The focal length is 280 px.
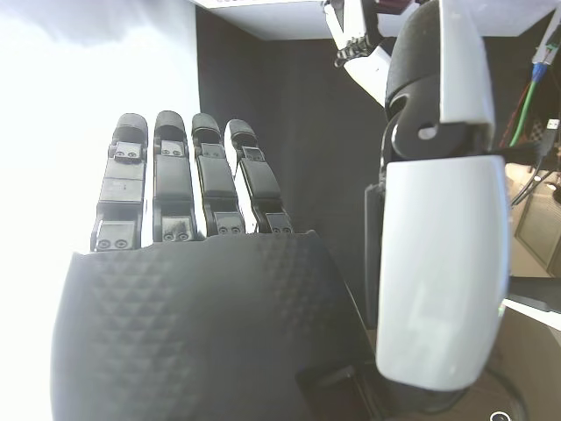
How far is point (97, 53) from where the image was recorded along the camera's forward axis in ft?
1.358

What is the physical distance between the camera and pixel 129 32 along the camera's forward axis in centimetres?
44.7

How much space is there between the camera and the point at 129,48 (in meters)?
0.452

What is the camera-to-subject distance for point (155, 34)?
48.5cm

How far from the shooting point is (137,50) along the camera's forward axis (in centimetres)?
46.3

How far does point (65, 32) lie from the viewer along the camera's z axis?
37.2cm

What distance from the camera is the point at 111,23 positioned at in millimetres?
423

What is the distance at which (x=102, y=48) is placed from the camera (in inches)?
16.48

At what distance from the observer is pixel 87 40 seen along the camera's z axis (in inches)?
15.68
